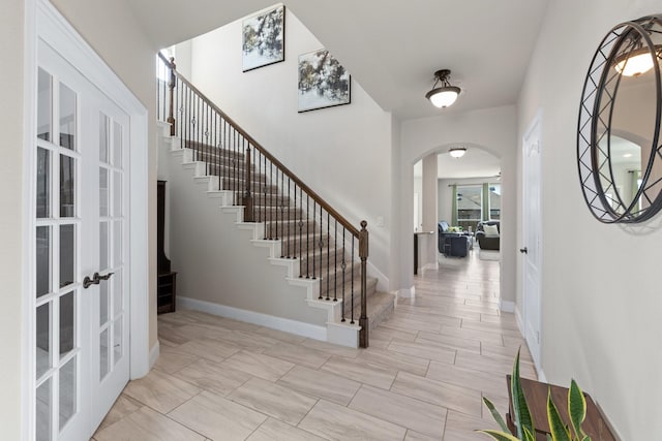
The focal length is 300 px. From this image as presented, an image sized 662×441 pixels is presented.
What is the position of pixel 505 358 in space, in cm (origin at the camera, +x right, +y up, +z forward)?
(160, -127, 276)

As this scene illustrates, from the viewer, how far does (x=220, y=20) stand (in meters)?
2.26

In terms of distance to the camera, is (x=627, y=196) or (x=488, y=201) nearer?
(x=627, y=196)

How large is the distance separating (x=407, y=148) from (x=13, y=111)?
4.34 m

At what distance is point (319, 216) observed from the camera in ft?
15.8

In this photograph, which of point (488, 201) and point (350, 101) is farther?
point (488, 201)

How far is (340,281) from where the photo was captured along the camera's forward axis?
3.83 metres

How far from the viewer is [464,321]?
3676 mm

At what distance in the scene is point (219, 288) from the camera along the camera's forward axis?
3.78 m

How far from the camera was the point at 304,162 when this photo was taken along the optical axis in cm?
494

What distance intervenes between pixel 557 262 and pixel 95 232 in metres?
2.89

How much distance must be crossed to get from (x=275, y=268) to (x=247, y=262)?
0.39 meters

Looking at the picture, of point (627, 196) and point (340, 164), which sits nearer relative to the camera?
point (627, 196)

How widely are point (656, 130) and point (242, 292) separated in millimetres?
3592

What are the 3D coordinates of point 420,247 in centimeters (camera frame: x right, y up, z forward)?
(205, -62, 689)

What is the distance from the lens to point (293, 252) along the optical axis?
3.72 metres

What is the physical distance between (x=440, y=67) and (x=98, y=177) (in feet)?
10.1

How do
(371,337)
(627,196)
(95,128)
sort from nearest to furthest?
(627,196), (95,128), (371,337)

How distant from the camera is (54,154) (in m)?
1.44

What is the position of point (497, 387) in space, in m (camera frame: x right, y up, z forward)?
(1.27, -1.28, 2.30)

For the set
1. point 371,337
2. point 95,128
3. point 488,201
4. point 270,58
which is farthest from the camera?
point 488,201

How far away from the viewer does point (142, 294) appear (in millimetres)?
2338

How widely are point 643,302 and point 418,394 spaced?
1.68 metres
